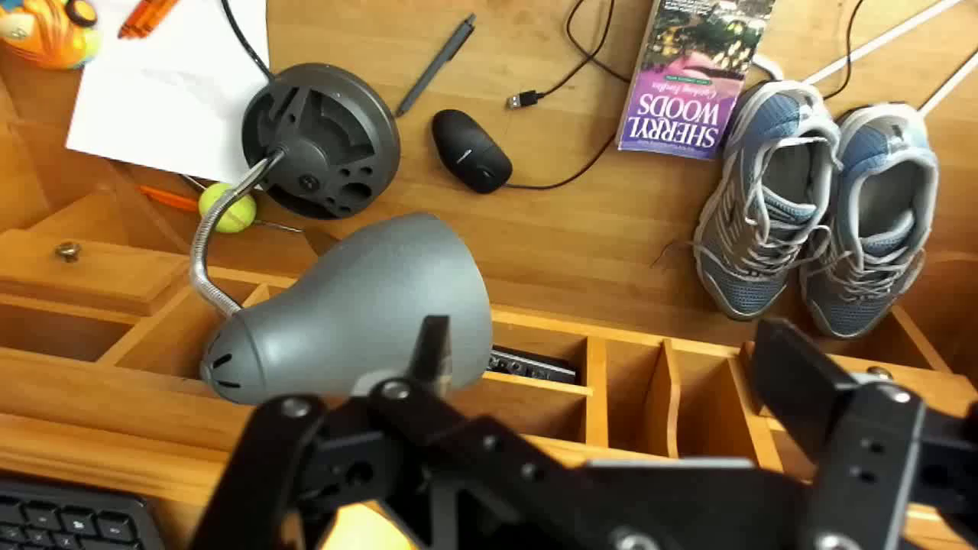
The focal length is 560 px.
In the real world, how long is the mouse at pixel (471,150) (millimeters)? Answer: Somewhere around 107 mm.
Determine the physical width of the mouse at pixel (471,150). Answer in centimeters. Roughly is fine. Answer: About 6 cm across.
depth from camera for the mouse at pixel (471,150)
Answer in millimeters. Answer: Estimated at 617 mm.
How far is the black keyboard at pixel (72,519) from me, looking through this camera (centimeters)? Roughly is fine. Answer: Around 34 cm.
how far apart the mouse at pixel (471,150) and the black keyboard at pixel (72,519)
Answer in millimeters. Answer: I'd say 461 mm.
